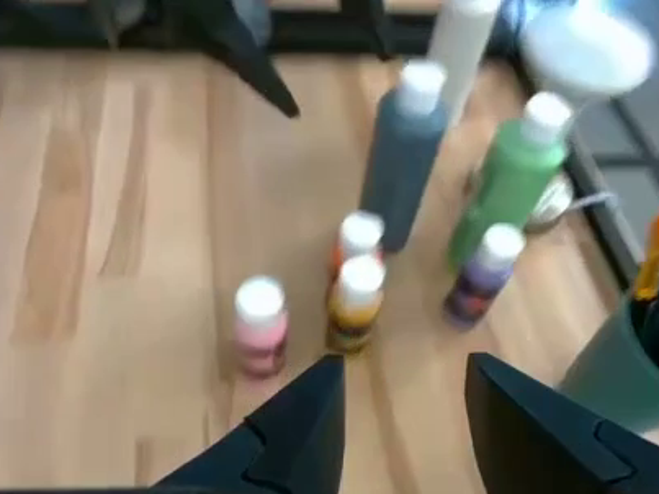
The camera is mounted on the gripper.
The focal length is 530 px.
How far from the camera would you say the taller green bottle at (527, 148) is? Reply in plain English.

The camera is separated from the taller green bottle at (527, 148) by 352 mm.

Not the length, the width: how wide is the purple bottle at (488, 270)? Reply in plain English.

A gripper closing on the purple bottle at (488, 270) needs an opening of about 30 mm.

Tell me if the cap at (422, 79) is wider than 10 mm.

yes

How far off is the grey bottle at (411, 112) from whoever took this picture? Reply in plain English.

Along the camera's viewing axis, the grey bottle at (411, 112) is 349 mm out.

